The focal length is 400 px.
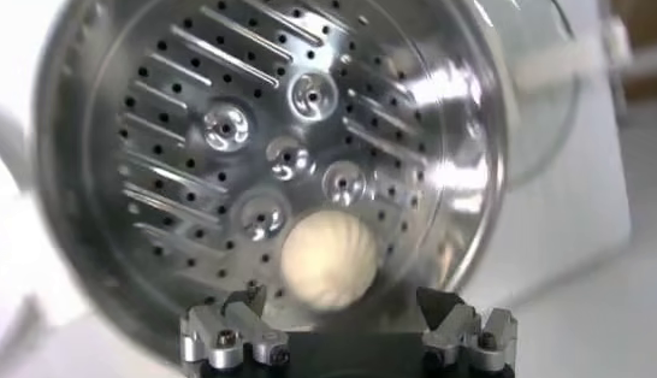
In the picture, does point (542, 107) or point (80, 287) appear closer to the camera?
point (80, 287)

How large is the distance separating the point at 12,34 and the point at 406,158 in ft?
1.26

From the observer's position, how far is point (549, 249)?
0.59 m

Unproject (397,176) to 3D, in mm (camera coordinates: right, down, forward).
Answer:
(59, -10, 338)

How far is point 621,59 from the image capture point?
0.47 m

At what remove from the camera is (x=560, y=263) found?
23.59 inches

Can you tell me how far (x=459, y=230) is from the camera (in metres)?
0.30

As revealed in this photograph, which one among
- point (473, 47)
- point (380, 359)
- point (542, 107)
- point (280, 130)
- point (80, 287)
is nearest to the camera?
point (380, 359)

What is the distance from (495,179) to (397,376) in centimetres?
19.1

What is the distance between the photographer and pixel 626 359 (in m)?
0.43

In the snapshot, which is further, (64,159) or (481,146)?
(481,146)

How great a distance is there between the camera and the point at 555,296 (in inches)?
22.54

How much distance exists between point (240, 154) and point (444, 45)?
0.17m

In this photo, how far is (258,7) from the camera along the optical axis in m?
0.29

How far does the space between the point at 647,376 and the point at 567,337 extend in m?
0.09

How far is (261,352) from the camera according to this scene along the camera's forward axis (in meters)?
0.14

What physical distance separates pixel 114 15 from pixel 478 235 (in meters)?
0.28

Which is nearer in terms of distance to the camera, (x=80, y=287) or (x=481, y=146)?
(x=80, y=287)

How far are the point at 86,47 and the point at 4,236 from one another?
0.827ft

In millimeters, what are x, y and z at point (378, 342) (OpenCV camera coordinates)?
(20, 62, 157)

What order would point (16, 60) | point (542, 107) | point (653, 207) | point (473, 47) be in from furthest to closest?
point (653, 207)
point (542, 107)
point (16, 60)
point (473, 47)

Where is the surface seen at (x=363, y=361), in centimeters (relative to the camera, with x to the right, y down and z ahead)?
(1.3, 6.4, 14.5)

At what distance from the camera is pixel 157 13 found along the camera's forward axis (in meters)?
0.27
